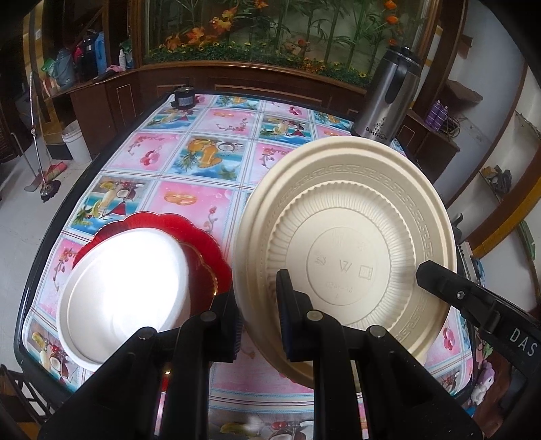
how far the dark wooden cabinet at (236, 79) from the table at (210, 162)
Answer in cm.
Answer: Roughly 102.3 cm in a straight line.
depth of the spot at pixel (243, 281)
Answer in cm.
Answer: 9.1 cm.
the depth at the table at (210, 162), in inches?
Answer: About 14.3 in from the camera.
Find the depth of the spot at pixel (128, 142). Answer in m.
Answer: Somewhere near 0.381 m.
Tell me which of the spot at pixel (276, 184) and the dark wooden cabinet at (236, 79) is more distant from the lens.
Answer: The dark wooden cabinet at (236, 79) is farther.
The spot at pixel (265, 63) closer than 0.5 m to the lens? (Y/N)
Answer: N
